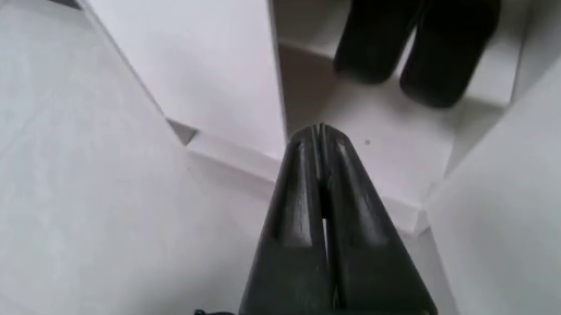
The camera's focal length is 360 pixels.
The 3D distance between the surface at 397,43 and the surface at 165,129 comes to 64.6 centimeters.
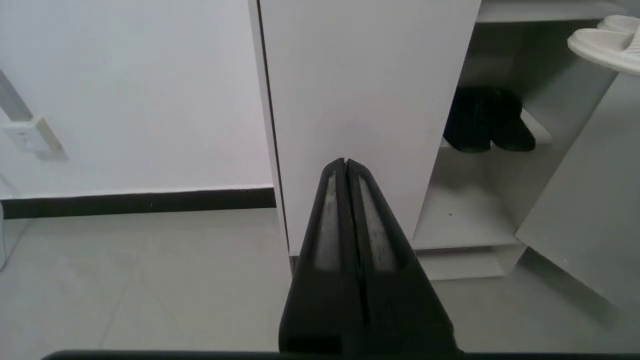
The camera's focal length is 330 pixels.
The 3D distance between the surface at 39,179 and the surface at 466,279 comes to 123.9 centimeters.
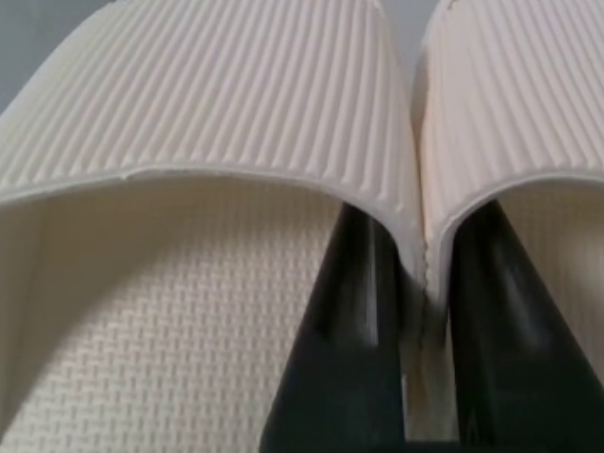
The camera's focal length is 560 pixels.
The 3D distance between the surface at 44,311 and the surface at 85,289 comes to 1.1 centimeters.
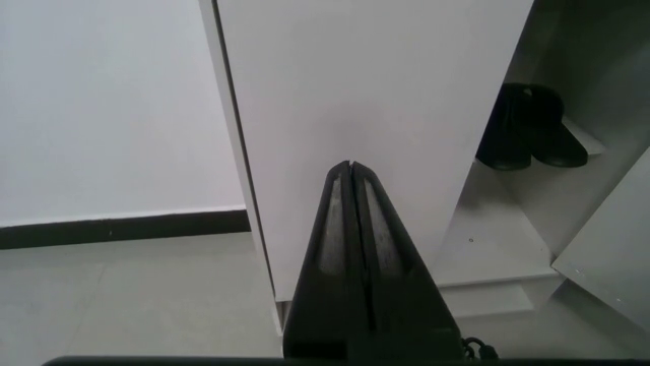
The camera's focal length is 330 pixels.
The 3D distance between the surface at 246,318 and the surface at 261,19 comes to 63.8 centimeters.
